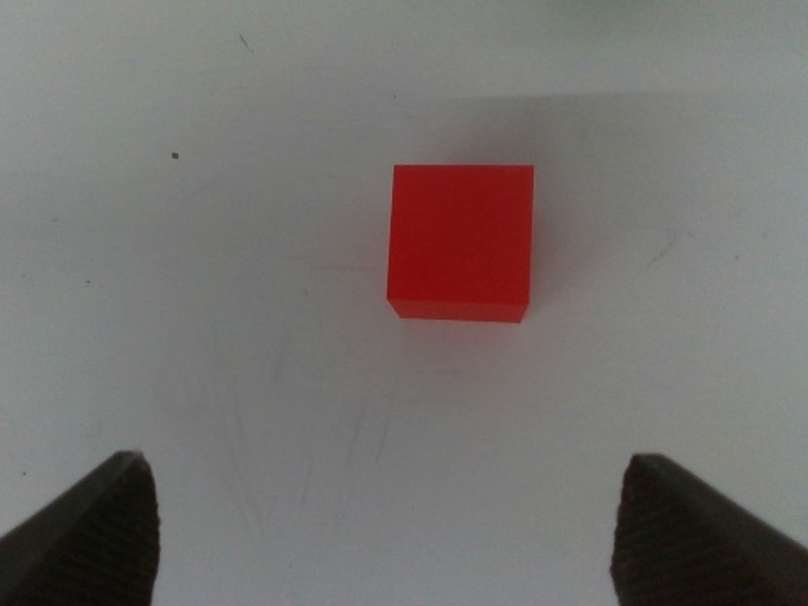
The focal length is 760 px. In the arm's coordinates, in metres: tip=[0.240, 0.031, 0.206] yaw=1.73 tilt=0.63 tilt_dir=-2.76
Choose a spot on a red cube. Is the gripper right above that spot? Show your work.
Red cube: pixel (460, 204)
Going straight down, the gripper lands at: (438, 512)
Error right in the picture: about 0.013 m
Error up in the picture: about 0.102 m
Picture right, in the arm's axes = (cos(yaw), sin(yaw)) = (cos(1.73), sin(1.73)) = (-0.159, 0.987)
Picture up, in the arm's axes = (-sin(yaw), cos(yaw)) = (-0.987, -0.159)
Move = error right * picture right + error up * picture up = 0.013 * (-0.159, 0.987) + 0.102 * (-0.987, -0.159) = (-0.103, -0.003) m
Target = tip + move = (0.240, 0.031) + (-0.103, -0.003) = (0.137, 0.028) m
Distance to move = sqrt((-0.103)^2 + (-0.003)^2) = 0.103 m
Lined up (within 0.02 m)? 0.103 >= 0.02, so no
